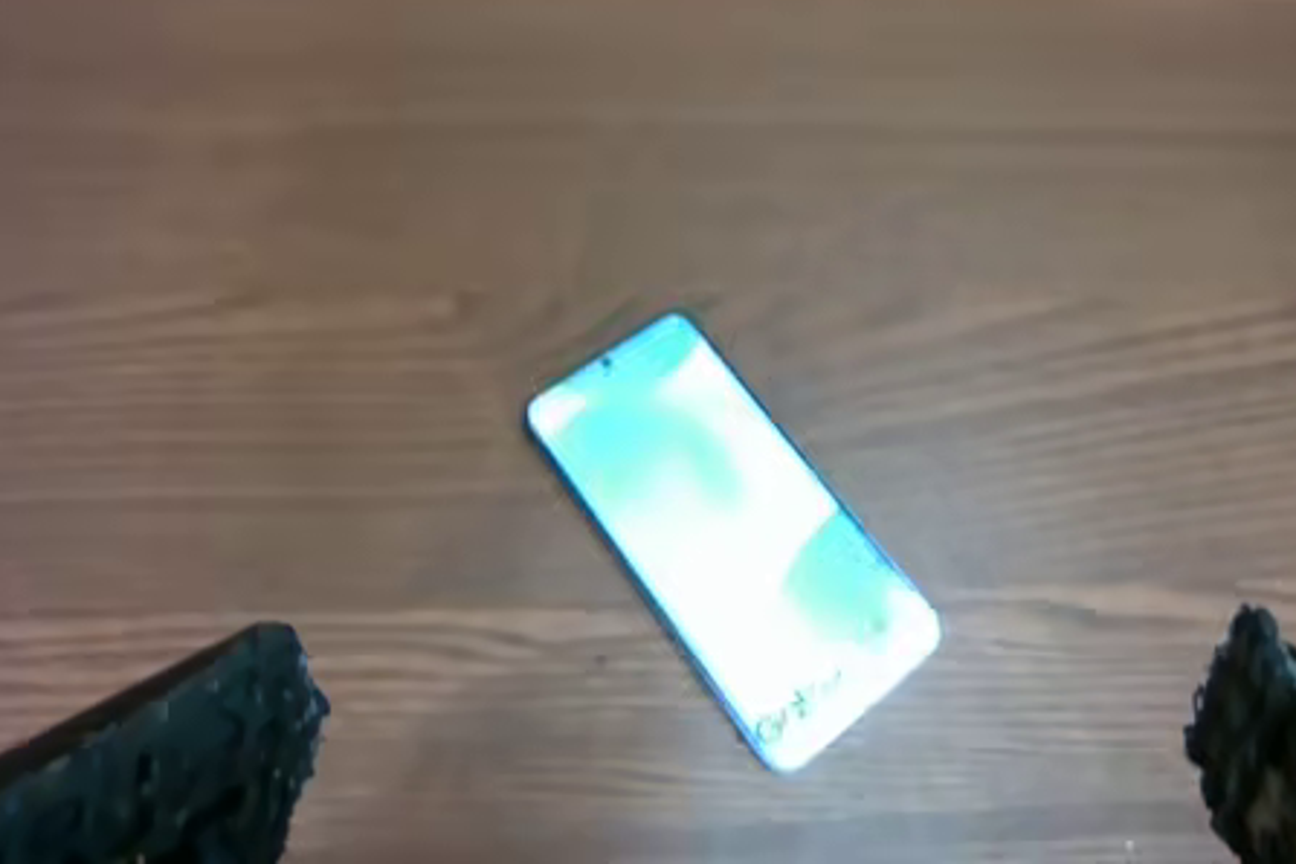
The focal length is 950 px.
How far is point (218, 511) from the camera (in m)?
0.332
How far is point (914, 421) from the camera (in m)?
0.369
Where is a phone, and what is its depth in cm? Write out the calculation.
Location: (801, 619)
Edge pixels: (600, 356), (866, 711)
Apparent span = sqrt((866 - 600)**2 + (711 - 356)**2) = 444 px
Real span ~ 15.9 cm
Distance from the camera = focal length * real span / apparent span = 950 * 15.9 / 444 = 34.0 cm
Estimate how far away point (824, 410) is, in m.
0.368
